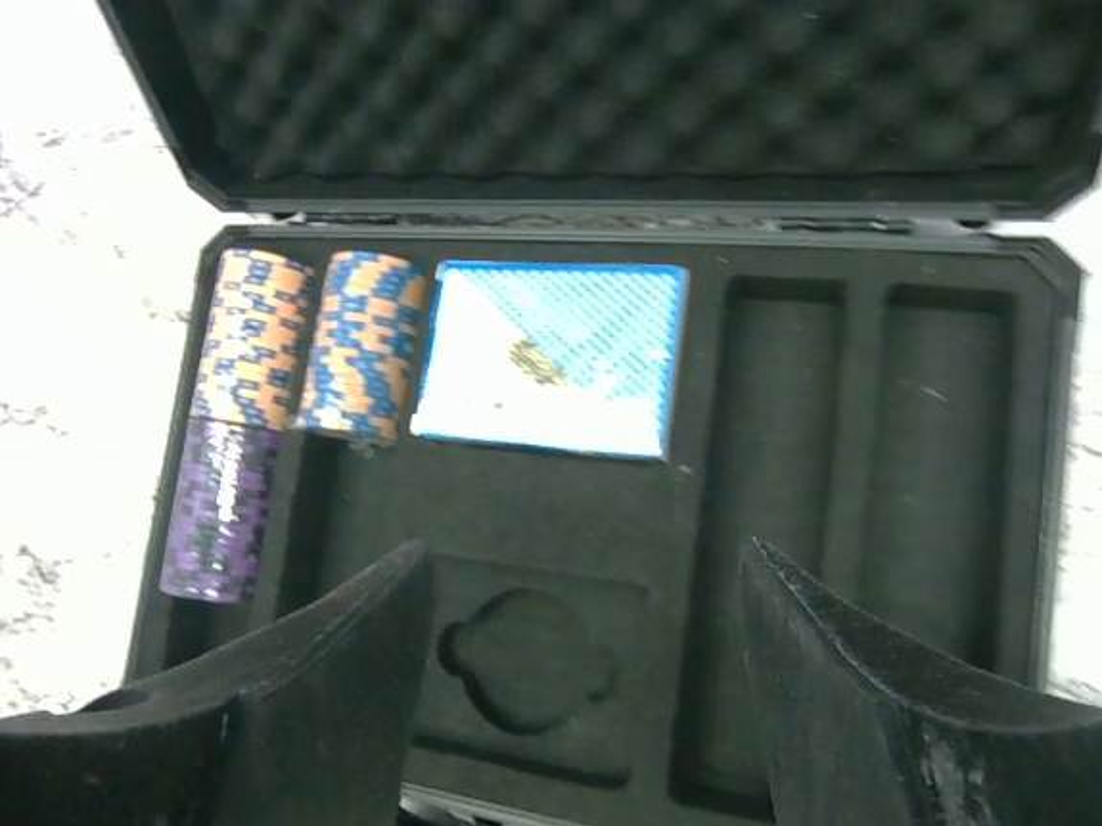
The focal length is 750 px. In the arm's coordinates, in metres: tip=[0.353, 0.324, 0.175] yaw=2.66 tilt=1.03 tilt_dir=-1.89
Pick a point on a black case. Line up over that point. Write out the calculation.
Black case: pixel (825, 154)
Where the gripper would land: (686, 567)
Offset right in the image: about 0.051 m
Offset up in the image: about 0.136 m
Image right, in the arm's axes = (cos(yaw), sin(yaw)) = (cos(2.66), sin(2.66)) = (-0.886, 0.463)
Image up, in the arm's axes = (-sin(yaw), cos(yaw)) = (-0.463, -0.886)
Move = offset right * image right + offset up * image up = 0.051 * (-0.886, 0.463) + 0.136 * (-0.463, -0.886) = (-0.108, -0.097) m
Target = tip + move = (0.353, 0.324) + (-0.108, -0.097) = (0.245, 0.227) m
Length of the move = sqrt((-0.108)^2 + (-0.097)^2) = 0.145 m
Lined up already (within 0.02 m)? 0.145 >= 0.02, so no
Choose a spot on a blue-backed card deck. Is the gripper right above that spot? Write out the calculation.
Blue-backed card deck: pixel (547, 355)
Where the gripper would land: (686, 567)
Offset right in the image: about -0.045 m
Offset up in the image: about 0.073 m
Image right, in the arm's axes = (cos(yaw), sin(yaw)) = (cos(2.66), sin(2.66)) = (-0.886, 0.463)
Image up, in the arm's axes = (-sin(yaw), cos(yaw)) = (-0.463, -0.886)
Move = offset right * image right + offset up * image up = -0.045 * (-0.886, 0.463) + 0.073 * (-0.463, -0.886) = (0.006, -0.086) m
Target = tip + move = (0.353, 0.324) + (0.006, -0.086) = (0.359, 0.238) m
Length of the move = sqrt(0.006^2 + (-0.086)^2) = 0.086 m
Lined up (within 0.02 m)? 0.086 >= 0.02, so no
